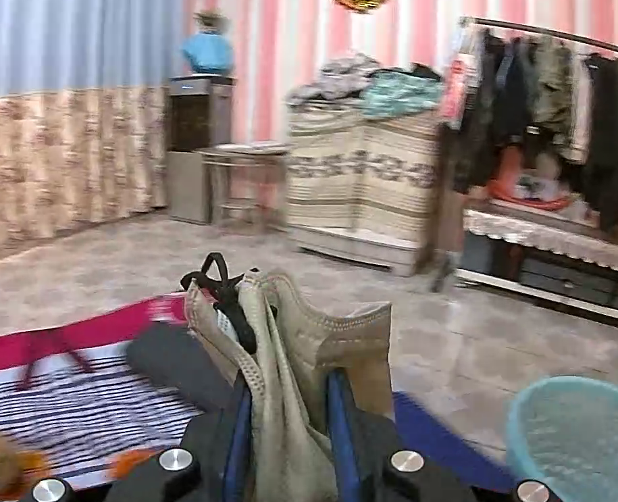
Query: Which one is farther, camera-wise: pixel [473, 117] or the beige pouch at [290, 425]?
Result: Pixel [473, 117].
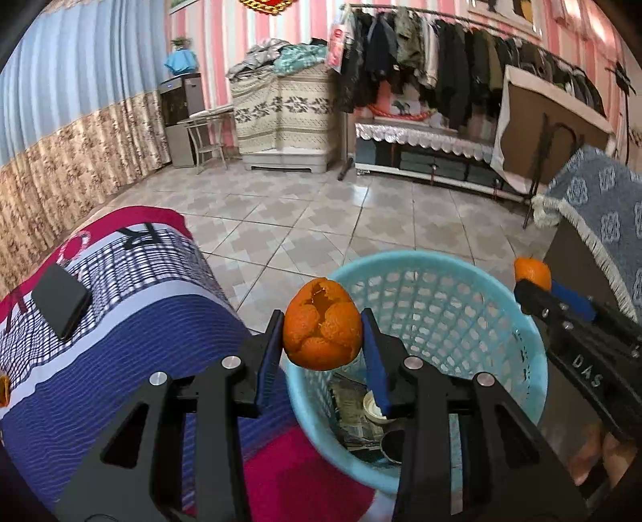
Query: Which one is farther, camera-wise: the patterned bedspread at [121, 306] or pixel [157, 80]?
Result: Pixel [157, 80].
